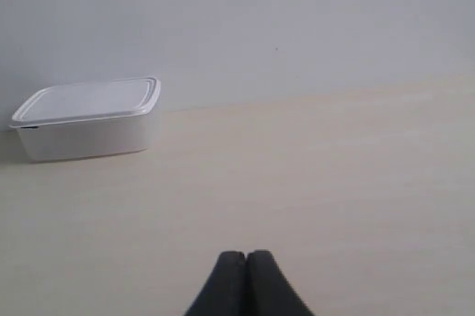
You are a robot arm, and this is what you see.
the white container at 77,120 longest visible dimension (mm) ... 192
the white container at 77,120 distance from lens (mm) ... 595
